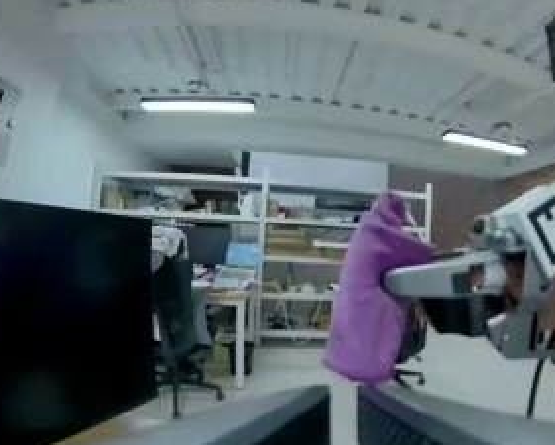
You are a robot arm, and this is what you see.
* **closer to camera (the cloth at [370, 296] vs the surface at [308, 136]):** the cloth at [370, 296]
* **distance camera to the surface at [524, 99]:** 2.49 metres
* **closer: the surface at [489, 373] or the surface at [317, 249]:** the surface at [489, 373]
